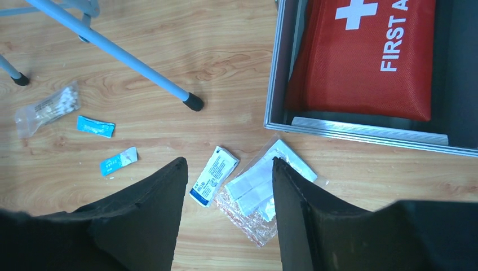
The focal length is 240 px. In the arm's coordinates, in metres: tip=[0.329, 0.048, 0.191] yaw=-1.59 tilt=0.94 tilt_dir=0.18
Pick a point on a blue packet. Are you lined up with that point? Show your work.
Blue packet: pixel (88, 125)
Where the gripper would land if lowered straight down: (268, 151)
Offset right in the picture: about -0.299 m
Offset up in the picture: about 0.043 m
Picture right, in the arm's axes = (cos(yaw), sin(yaw)) = (cos(-1.59), sin(-1.59)) = (-0.019, -1.000)
Picture up, in the arm's axes = (-sin(yaw), cos(yaw)) = (1.000, -0.019)
Move = offset right * picture right + offset up * picture up = -0.299 * (-0.019, -1.000) + 0.043 * (1.000, -0.019) = (0.049, 0.298) m
New position = tip + move = (0.329, 0.048) + (0.049, 0.298) = (0.378, 0.346) m
Distance to move = sqrt(0.049^2 + 0.298^2) = 0.302 m
Lined up (within 0.02 m)? 0.302 >= 0.02, so no
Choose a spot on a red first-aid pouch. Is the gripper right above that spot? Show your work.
Red first-aid pouch: pixel (362, 71)
Where the gripper would land if lowered straight down: (268, 151)
Offset right in the picture: about 0.100 m
Offset up in the picture: about 0.077 m
Picture right, in the arm's axes = (cos(yaw), sin(yaw)) = (cos(-1.59), sin(-1.59)) = (-0.019, -1.000)
Picture up, in the arm's axes = (-sin(yaw), cos(yaw)) = (1.000, -0.019)
Move = offset right * picture right + offset up * picture up = 0.100 * (-0.019, -1.000) + 0.077 * (1.000, -0.019) = (0.075, -0.101) m
New position = tip + move = (0.329, 0.048) + (0.075, -0.101) = (0.404, -0.053) m
Distance to move = sqrt(0.075^2 + (-0.101)^2) = 0.126 m
Lined up (within 0.02 m)? 0.126 >= 0.02, so no
